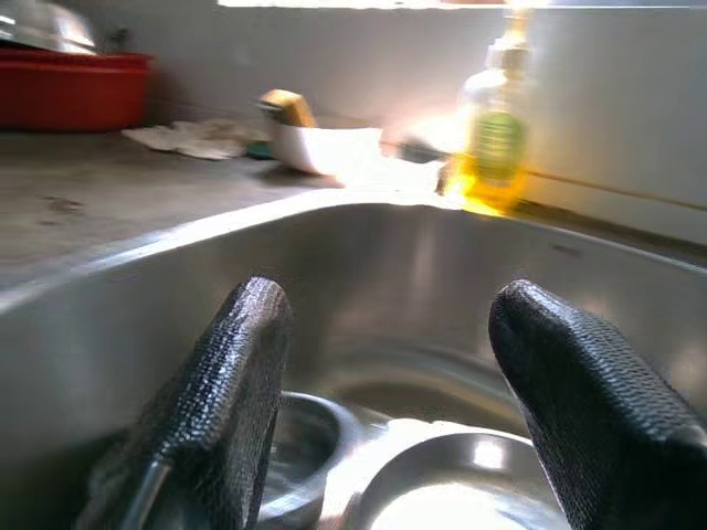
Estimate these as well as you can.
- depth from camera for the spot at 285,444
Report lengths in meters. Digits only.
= 0.313
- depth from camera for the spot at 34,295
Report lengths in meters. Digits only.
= 0.244
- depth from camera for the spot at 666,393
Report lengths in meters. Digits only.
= 0.060
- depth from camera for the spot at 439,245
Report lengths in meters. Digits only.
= 0.461
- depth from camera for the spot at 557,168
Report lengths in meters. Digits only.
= 0.461
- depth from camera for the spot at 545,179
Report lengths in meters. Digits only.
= 0.470
